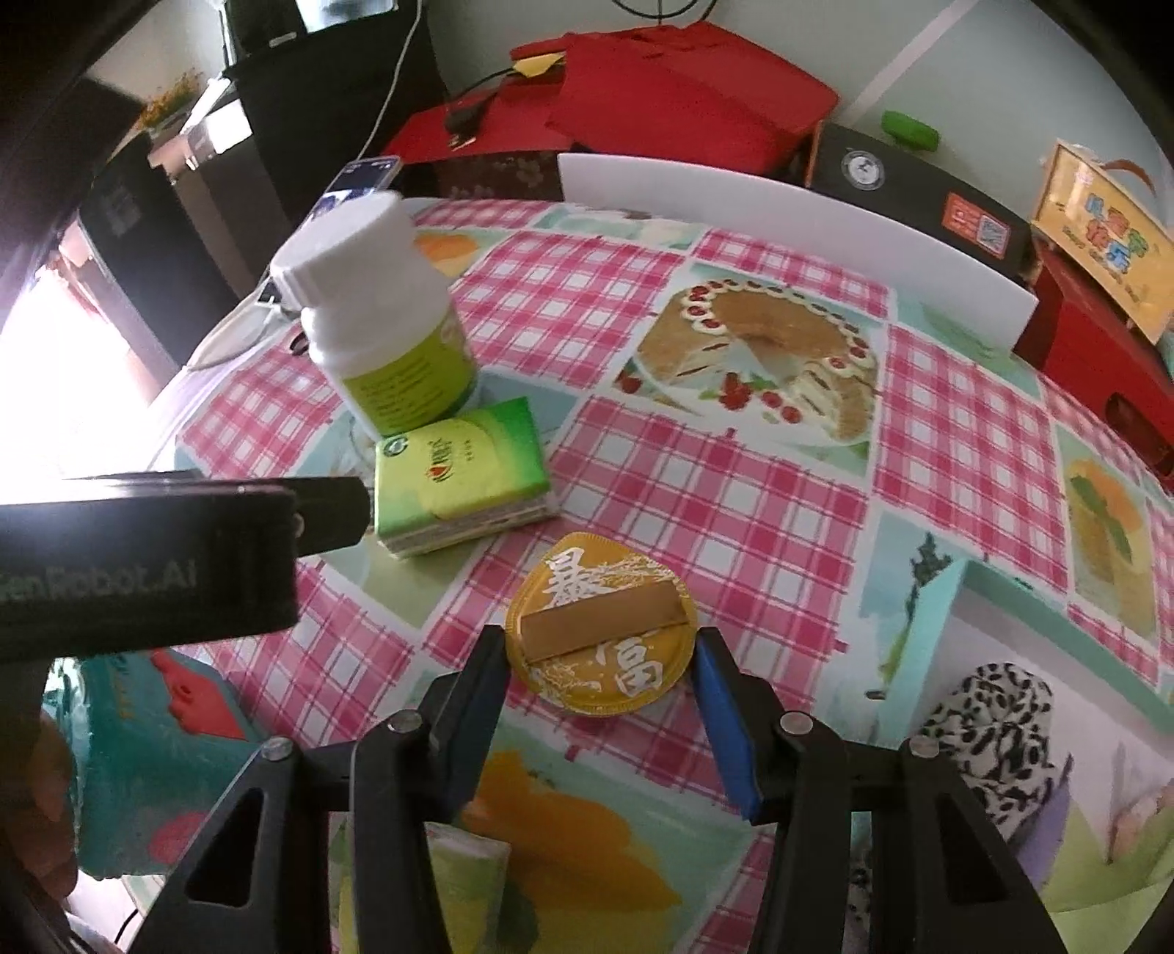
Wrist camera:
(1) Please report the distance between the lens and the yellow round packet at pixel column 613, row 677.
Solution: 106 millimeters.
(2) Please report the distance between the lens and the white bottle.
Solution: 128 millimeters.
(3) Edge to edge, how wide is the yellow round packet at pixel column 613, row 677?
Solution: 49 millimeters.
